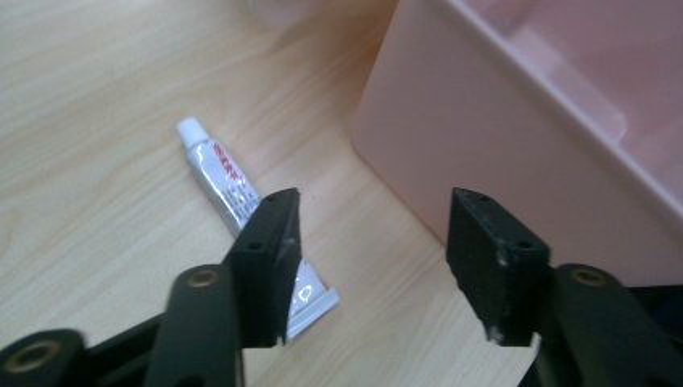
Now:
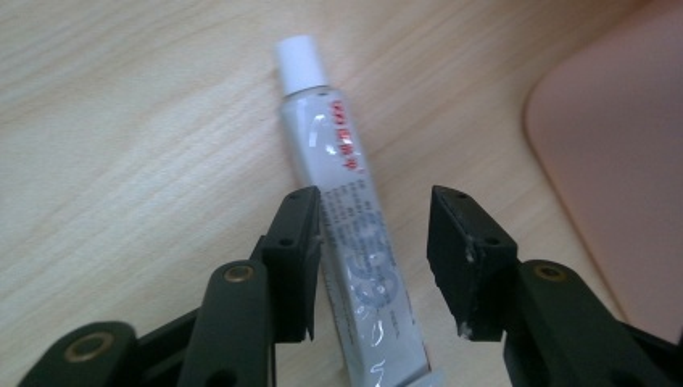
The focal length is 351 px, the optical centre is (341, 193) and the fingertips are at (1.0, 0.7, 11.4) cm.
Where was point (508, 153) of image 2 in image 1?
[348, 162]
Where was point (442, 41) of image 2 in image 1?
[294, 109]
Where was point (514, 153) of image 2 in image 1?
[352, 162]
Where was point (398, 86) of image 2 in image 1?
[268, 138]
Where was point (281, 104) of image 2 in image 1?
[186, 155]
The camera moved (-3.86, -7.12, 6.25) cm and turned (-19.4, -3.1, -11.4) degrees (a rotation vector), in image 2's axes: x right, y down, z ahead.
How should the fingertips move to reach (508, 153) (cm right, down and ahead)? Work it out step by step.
Match in image 1: (348, 162)
Lens distortion: small
With the camera's turn undone = (348, 162) rotated by (19.4, 3.1, 11.4) degrees = (388, 38)
Parallax in x = 388 − 508 = -120 px
Pixels from centre = 388 − 341 = 47 px
Depth = (focal length × move right − pixels from centre × move ahead) ÷ parallax = (351 × (-3.86) − 47 × 6.25) ÷ (-120) = (-1354.86 − 293.75) ÷ (-120) = -1648.61 ÷ (-120) = 13.7 cm
Right of the camera = (x − centre x) × depth ÷ focal length = (508 − 341) × 13.7 ÷ 351 = 6.5 cm
Down from the camera = (y − centre y) × depth ÷ focal length = (153 − 193) × 13.7 ÷ 351 = -1.6 cm
Offset = (right, down, depth) − fingertips = (6.5, -1.6, 13.7) − (1.0, 0.7, 11.4) = (5.5, -2.3, 2.3) cm
Would closing now pinch that exact spot? no
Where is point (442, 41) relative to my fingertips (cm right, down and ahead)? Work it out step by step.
Match in image 1: (294, 109)
Lens distortion: small
With the camera's turn undone = (294, 109) rotated by (19.4, 3.1, 11.4) degrees = (341, -40)
Parallax in x = 341 − 442 = -101 px
Pixels from centre = 341 − 341 = 0 px
Depth = (focal length × move right − pixels from centre × move ahead) ÷ parallax = (351 × (-3.86) − 0 × 6.25) ÷ (-101) = (-1354.86 − 0) ÷ (-101) = -1354.86 ÷ (-101) = 13.4 cm
Right of the camera = (x − centre x) × depth ÷ focal length = (442 − 341) × 13.4 ÷ 351 = 3.9 cm
Down from the camera = (y − centre y) × depth ÷ focal length = (41 − 193) × 13.4 ÷ 351 = -5.8 cm
Offset = (right, down, depth) − fingertips = (3.9, -5.8, 13.4) − (1.0, 0.7, 11.4) = (2.9, -6.5, 2.0) cm
Would closing now pinch that exact spot? no
